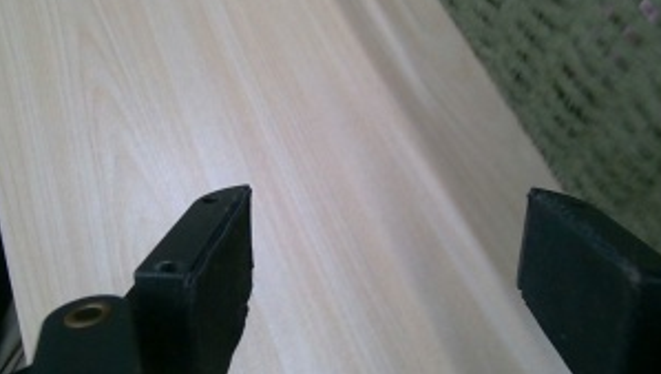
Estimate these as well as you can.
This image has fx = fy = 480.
Under 9 cm from the camera, pixel 555,361?
[1] No [2] Yes
=> [1]
Hey, which is nearer the camera, the basket wall at 646,85 or pixel 270,14?
[1] the basket wall at 646,85 [2] pixel 270,14
=> [1]
Can you tell if pixel 609,242 is closer to the camera than pixel 436,260?
[1] No [2] Yes
=> [2]
So which is further, pixel 116,315 or pixel 544,233?
[1] pixel 116,315 [2] pixel 544,233
=> [2]
